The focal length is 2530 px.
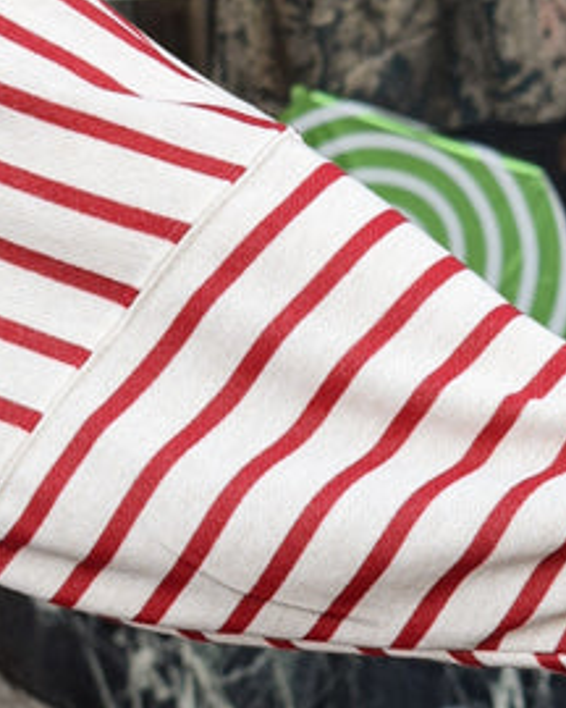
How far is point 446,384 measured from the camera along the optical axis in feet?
5.51

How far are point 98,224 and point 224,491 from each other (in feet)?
0.65

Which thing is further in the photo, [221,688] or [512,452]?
[221,688]

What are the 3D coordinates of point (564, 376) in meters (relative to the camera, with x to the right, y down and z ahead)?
(0.19, 0.02, 1.71)

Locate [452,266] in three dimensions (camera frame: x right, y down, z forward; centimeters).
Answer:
(11, -6, 169)

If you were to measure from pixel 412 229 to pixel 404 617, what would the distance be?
27 centimetres

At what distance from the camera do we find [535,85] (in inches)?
198

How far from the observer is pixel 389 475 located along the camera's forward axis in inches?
66.8

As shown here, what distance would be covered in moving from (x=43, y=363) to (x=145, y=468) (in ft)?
0.32

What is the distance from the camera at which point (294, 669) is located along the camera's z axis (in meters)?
5.24

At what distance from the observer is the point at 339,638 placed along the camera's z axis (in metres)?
1.76

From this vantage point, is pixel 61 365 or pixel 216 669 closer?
pixel 61 365

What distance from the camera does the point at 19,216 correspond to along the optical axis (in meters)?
1.62

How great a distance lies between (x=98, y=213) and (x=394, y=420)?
24 centimetres

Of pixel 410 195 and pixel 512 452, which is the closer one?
pixel 512 452

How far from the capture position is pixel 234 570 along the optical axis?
1.70m

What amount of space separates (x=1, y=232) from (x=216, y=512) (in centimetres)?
23

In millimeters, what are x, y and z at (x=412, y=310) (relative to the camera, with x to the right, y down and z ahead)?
(86, -29, 1676)

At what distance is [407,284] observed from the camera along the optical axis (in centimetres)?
167

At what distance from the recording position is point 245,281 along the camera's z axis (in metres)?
1.66

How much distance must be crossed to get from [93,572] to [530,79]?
3465 millimetres
